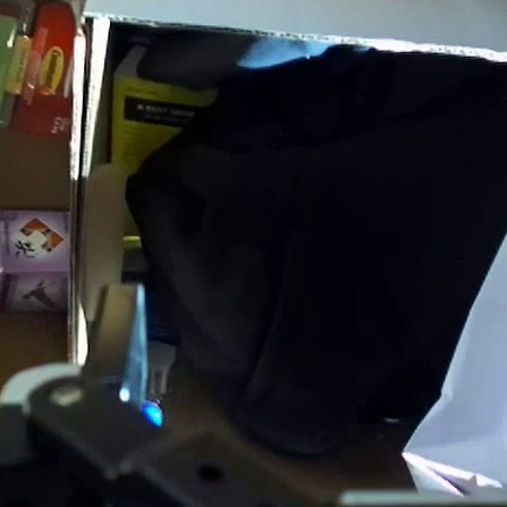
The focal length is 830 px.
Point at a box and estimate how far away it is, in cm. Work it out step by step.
Location: (27, 259)
Edges: (28, 311), (30, 212)
Size in pixels = sqrt((30 - 28)^2 + (311 - 212)^2) = 99 px
Actual size ≈ 8.0 cm
Depth = focal length * actual size / size in pixels = 830 * 8.0 / 99 = 67.1 cm
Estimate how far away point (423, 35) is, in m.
0.36
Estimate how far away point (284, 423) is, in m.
0.53
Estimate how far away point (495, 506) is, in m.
0.10
